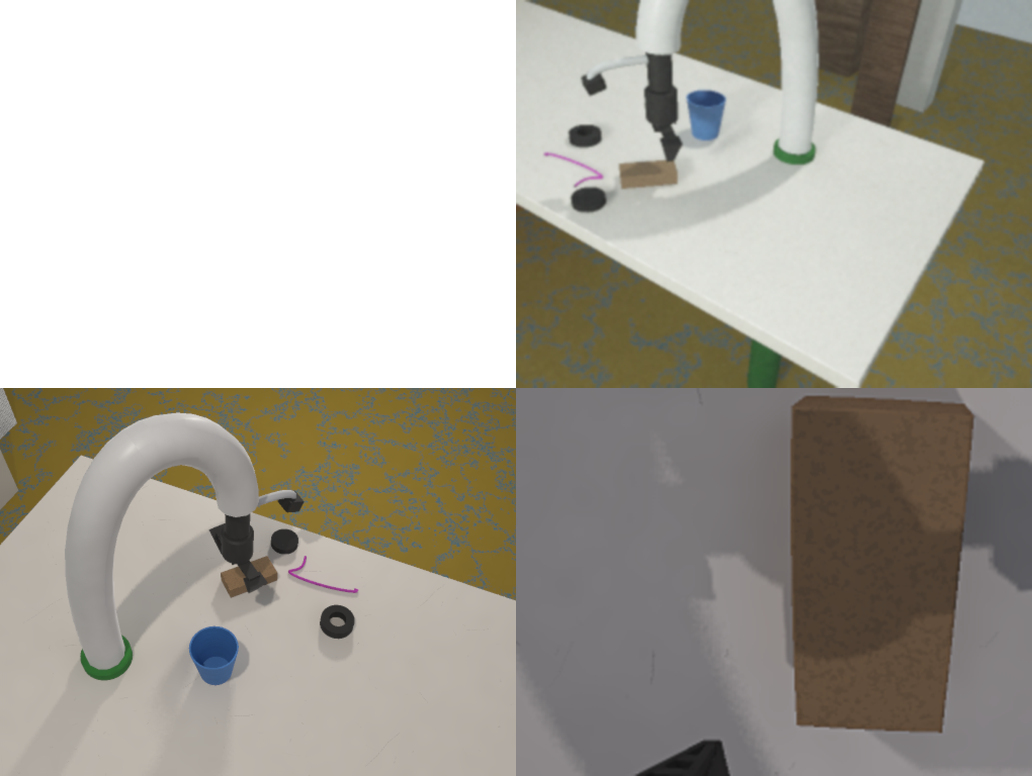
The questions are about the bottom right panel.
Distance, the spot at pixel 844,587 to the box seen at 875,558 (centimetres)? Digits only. 1.3
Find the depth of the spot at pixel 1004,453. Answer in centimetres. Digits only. 17.1
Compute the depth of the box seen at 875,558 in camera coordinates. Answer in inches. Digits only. 6.5
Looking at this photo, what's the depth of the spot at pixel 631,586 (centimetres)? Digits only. 21.5
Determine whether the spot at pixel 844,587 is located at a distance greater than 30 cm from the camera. no
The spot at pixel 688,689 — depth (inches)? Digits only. 9.0
